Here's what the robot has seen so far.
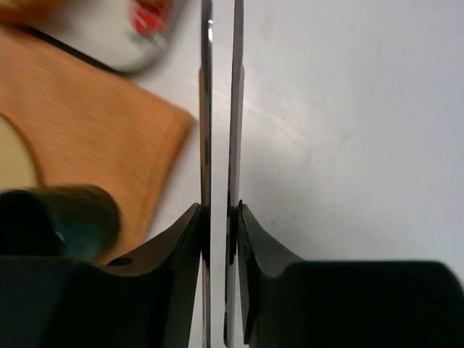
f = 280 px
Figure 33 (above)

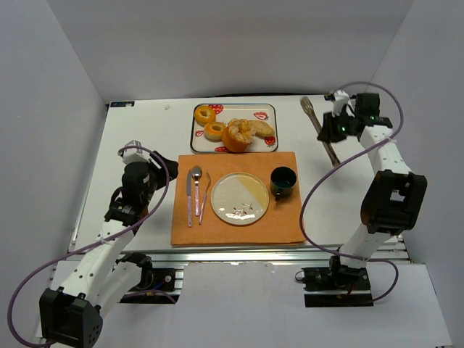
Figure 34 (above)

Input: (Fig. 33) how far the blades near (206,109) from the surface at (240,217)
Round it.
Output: approximately 19 cm
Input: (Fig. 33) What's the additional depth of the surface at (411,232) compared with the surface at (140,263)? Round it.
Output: approximately 20 cm
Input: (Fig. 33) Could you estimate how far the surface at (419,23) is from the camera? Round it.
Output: approximately 26 cm
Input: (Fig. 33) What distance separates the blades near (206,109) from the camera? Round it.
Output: approximately 29 cm
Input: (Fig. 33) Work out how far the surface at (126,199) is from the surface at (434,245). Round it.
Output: approximately 31 cm
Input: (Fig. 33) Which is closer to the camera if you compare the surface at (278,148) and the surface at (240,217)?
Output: the surface at (240,217)
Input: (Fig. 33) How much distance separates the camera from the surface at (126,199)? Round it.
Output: approximately 29 cm
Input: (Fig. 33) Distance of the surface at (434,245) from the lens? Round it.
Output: approximately 27 cm
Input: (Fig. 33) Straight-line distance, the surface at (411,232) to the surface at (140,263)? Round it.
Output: approximately 28 cm
